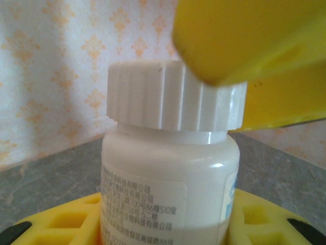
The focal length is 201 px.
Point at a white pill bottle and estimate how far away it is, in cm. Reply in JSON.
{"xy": [168, 173], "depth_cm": 5.0}
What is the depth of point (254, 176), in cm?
45.5
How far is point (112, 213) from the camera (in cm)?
5.8
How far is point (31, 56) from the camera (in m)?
0.366
